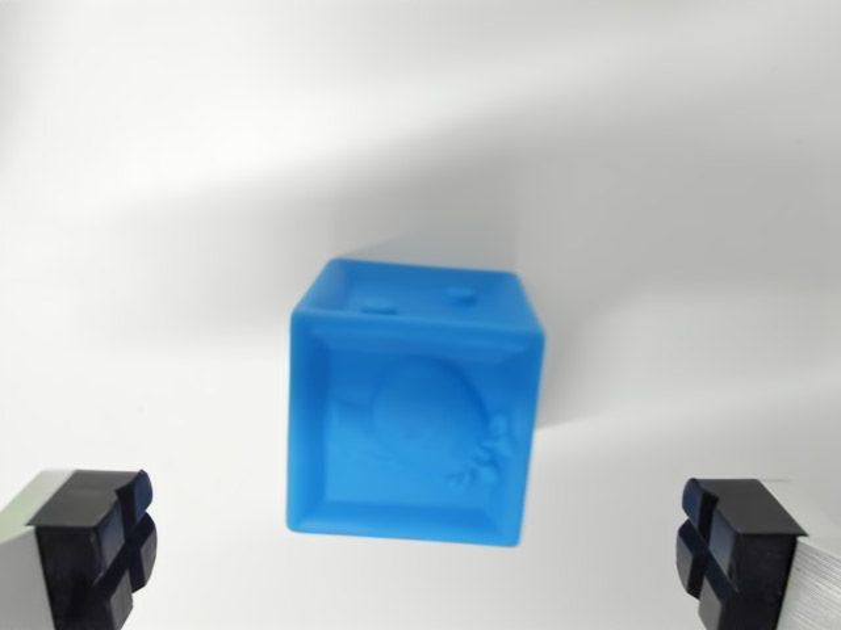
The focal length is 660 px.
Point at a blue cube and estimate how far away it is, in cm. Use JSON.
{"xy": [415, 379], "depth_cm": 14.5}
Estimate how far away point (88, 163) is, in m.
0.181
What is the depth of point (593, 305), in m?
0.192
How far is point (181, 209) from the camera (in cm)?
18.4
